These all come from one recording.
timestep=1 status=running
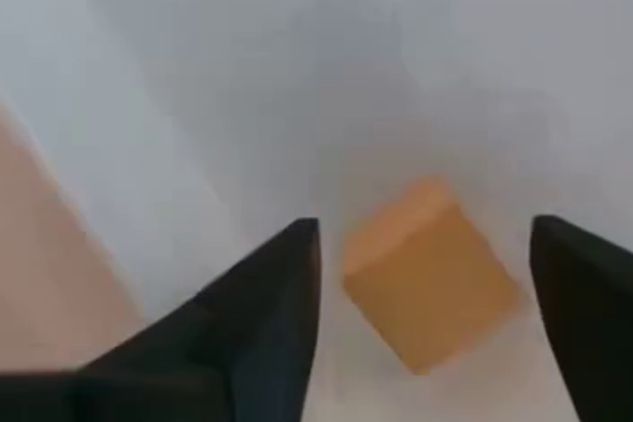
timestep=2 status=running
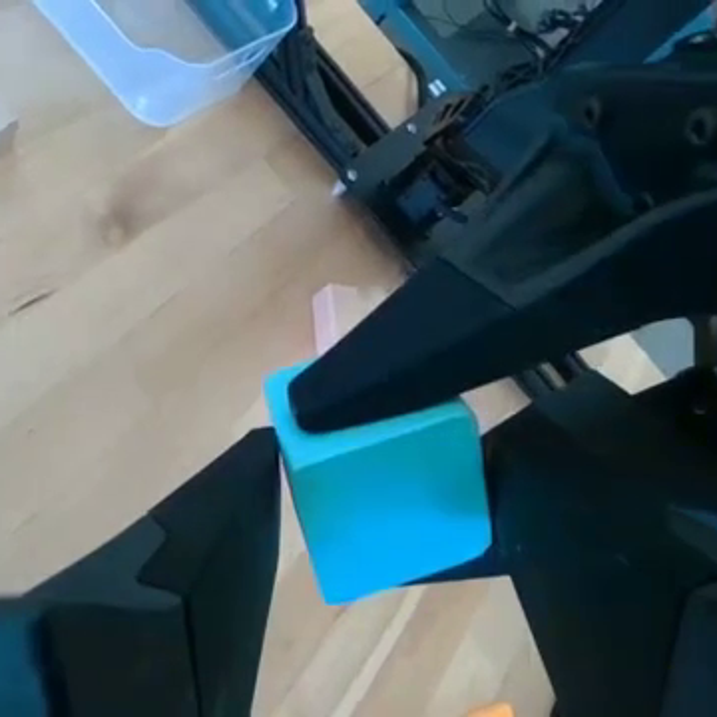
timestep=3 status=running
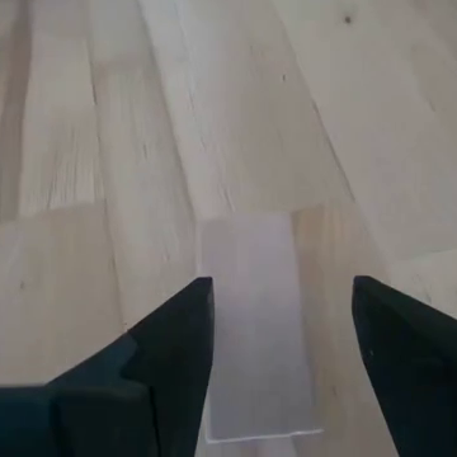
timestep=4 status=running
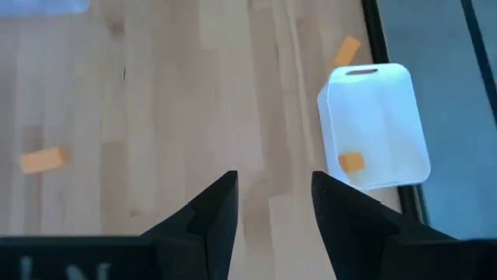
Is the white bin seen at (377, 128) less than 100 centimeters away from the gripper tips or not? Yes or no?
yes

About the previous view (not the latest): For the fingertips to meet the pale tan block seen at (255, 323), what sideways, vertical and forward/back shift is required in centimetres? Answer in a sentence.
Travel 0.8 centimeters to the left, 2.4 centimeters down and 2.5 centimeters forward.

